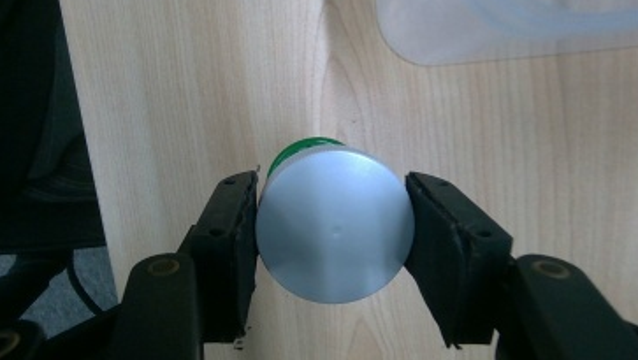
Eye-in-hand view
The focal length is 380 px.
How much distance separates the camera from the surface at x=116, y=115 in cm? Just the number. Answer: 19.1
How far is the surface at x=118, y=151 from where the picture was taken in cm? Just the number. Answer: 19.3
Where in the image can you see a small round can? It may not be in the frame, in which case answer "None". Answer: x=334, y=225
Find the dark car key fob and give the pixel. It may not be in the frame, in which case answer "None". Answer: None
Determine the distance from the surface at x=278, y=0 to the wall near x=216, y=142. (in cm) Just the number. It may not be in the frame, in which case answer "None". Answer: None
